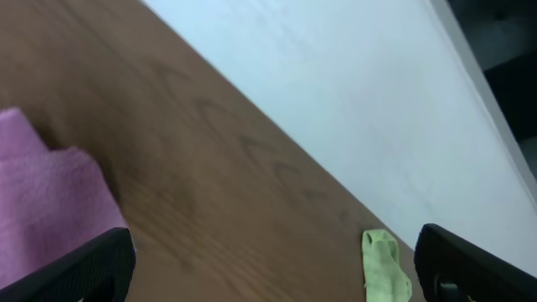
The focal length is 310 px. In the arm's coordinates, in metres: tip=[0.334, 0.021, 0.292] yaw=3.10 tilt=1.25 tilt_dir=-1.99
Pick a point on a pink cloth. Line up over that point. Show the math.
Pink cloth: at (40, 205)
Spot straight below the gripper: below the image
Offset right in the image ≈ -0.023 m
Offset up in the image ≈ 0.055 m
Image right, in the arm's axes = (cos(yaw), sin(yaw)) = (cos(3.10), sin(3.10)) = (-0.999, 0.042)
Image up, in the arm's axes = (-sin(yaw), cos(yaw)) = (-0.042, -0.999)
Move = offset right * image right + offset up * image up = -0.023 * (-0.999, 0.042) + 0.055 * (-0.042, -0.999) = (0.021, -0.056) m
New position = tip + move = (0.334, 0.021) + (0.021, -0.056) = (0.355, -0.035) m
Length of the move = sqrt(0.021^2 + (-0.056)^2) = 0.060 m
Lined up to begin with (within 0.02 m)? 0.060 >= 0.02, so no
